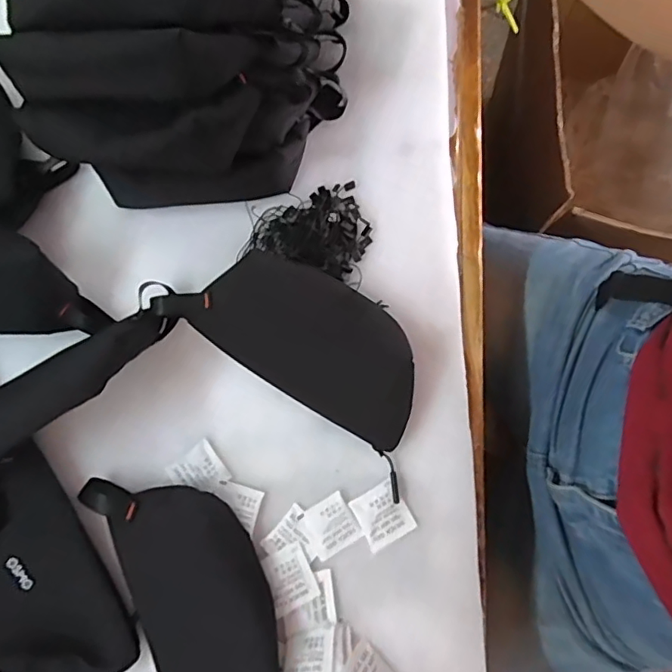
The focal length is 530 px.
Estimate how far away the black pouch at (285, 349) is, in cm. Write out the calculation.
Endpoints: (163, 296), (397, 448)
Real size ≈ 22.5 cm
Size in pixels = √((397 − 163)² + (448 − 296)²) = 279 px
Depth = focal length × real size / size in pixels = 530 × 22.5 / 279 = 42.7 cm
